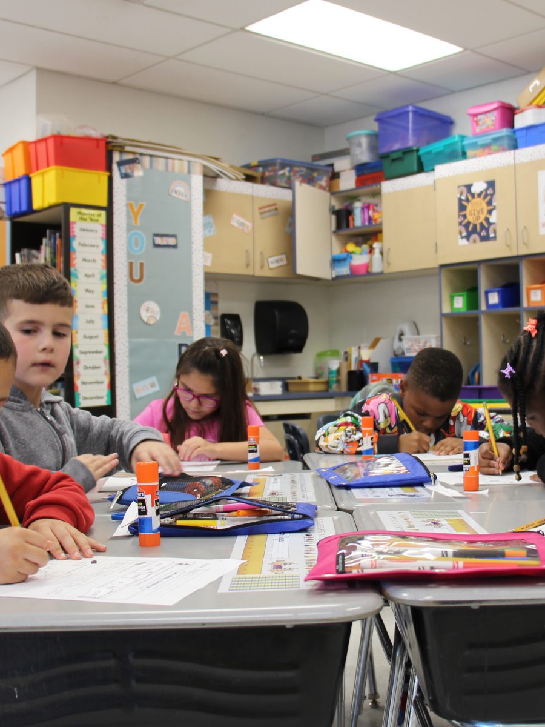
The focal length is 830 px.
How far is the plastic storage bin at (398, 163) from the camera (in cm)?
557.8
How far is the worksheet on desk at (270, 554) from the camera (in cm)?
114.9
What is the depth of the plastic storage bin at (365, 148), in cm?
589.1
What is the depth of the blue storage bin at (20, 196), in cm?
469.5
